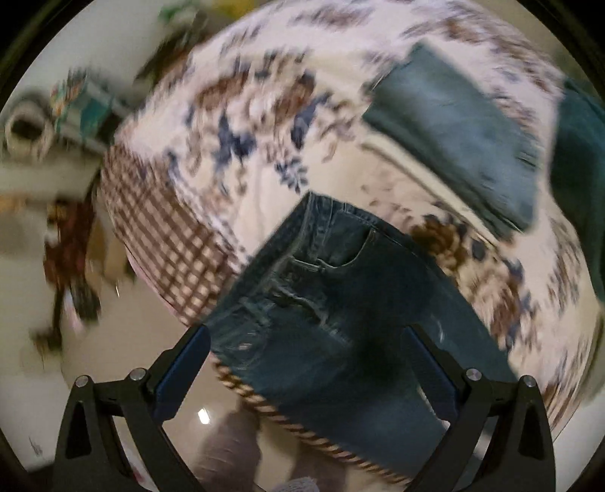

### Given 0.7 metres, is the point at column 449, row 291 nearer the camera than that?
yes

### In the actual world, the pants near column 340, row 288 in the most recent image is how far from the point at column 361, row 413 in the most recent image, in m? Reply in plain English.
Roughly 0.211 metres in a straight line.

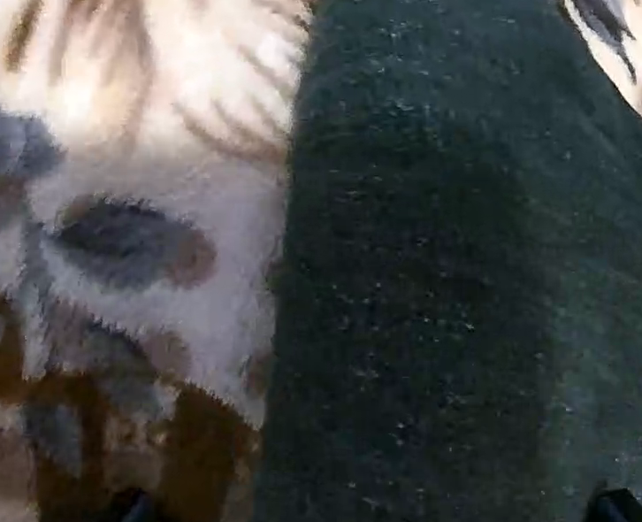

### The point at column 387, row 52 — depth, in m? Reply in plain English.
Approximately 0.098 metres.

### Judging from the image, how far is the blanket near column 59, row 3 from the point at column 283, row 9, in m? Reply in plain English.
Around 0.046 metres.

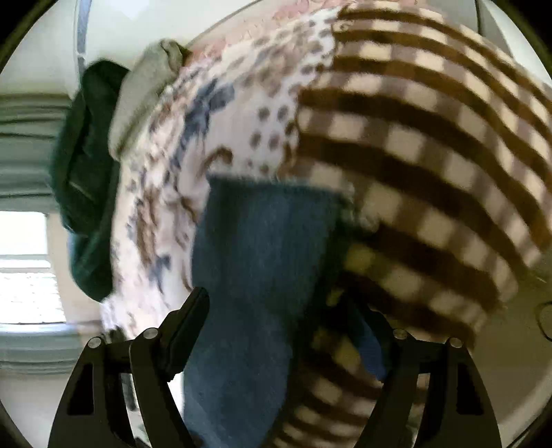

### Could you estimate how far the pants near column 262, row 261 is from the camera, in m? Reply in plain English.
Looks like 0.134 metres.

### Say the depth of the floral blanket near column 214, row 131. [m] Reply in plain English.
About 0.198 metres.

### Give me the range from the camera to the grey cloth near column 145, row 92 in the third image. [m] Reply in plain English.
Depth: 0.389 metres.

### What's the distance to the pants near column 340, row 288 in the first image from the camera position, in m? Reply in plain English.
The camera is 0.319 metres from the pants near column 340, row 288 in the first image.

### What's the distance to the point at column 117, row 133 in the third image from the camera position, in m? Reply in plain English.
Maybe 0.461 metres.

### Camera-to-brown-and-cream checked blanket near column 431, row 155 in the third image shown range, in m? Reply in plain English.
0.080 metres or so.

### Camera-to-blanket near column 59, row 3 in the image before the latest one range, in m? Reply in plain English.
Its depth is about 0.088 metres.

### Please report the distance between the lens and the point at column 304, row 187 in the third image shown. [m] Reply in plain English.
About 0.120 metres.

